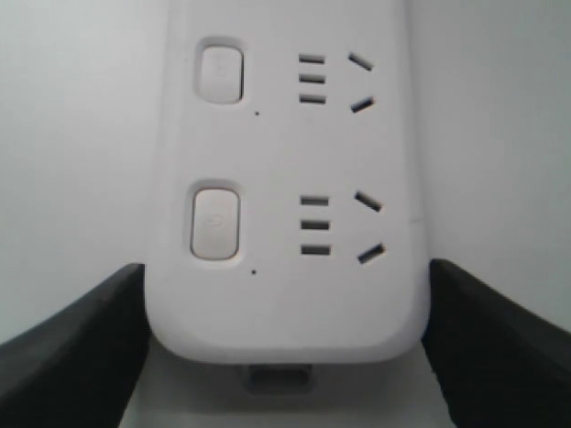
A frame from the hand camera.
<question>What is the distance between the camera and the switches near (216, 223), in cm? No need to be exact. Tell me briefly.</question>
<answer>From where the picture was taken, the switches near (216, 223) is about 11 centimetres away.</answer>
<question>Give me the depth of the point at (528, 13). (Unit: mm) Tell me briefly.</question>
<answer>The point at (528, 13) appears at a camera distance of 176 millimetres.</answer>
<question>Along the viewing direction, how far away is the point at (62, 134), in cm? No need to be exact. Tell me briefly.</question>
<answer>The point at (62, 134) is at a depth of 14 centimetres.</answer>
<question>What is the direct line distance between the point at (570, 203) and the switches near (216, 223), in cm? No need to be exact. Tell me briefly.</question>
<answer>Measured in 3D, the distance from the point at (570, 203) to the switches near (216, 223) is 13 centimetres.</answer>
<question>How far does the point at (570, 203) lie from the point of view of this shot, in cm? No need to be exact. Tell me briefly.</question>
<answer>The depth of the point at (570, 203) is 16 centimetres.</answer>
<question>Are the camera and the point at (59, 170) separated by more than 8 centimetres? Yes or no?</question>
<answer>Yes</answer>
